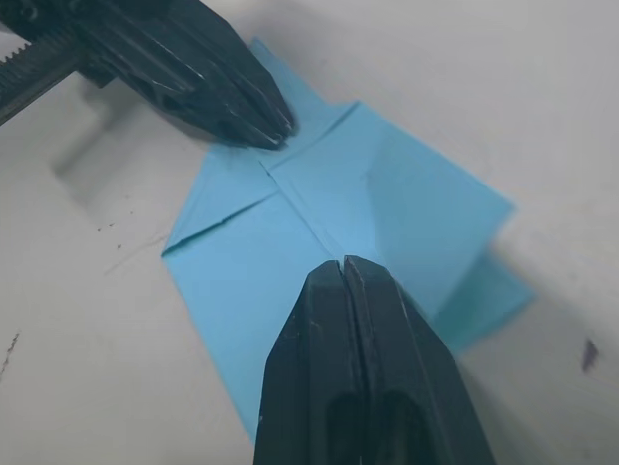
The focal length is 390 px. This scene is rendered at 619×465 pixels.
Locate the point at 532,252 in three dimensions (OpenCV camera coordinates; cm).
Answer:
(5.8, 0.5, 10.0)

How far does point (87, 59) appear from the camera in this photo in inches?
5.24

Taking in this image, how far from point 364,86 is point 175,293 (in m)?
0.098

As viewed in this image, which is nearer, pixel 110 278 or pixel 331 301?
pixel 331 301

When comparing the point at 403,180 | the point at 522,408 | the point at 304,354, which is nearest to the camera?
the point at 304,354

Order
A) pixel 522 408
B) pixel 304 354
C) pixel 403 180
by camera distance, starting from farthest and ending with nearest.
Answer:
pixel 403 180, pixel 522 408, pixel 304 354

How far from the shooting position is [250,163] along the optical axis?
0.132 m

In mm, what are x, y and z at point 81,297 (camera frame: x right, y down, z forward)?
(-76, 22, 130)

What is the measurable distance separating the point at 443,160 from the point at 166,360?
0.101 m

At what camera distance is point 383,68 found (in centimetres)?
14.6

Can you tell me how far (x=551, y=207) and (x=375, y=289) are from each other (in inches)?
2.57

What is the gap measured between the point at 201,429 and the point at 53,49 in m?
0.127

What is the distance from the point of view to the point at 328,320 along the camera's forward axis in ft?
0.223

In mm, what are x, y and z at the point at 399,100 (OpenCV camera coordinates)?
(32, -46, 136)

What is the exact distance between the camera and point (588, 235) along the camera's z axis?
0.333ft

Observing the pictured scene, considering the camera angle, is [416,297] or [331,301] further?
[416,297]

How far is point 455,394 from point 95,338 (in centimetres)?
10.9

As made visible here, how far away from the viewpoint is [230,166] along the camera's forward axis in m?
0.134

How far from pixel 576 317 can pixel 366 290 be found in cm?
5.8

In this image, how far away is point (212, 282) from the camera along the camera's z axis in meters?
0.118

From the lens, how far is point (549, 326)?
0.305ft

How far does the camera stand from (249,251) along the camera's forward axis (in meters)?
0.120

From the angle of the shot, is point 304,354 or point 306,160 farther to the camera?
point 306,160
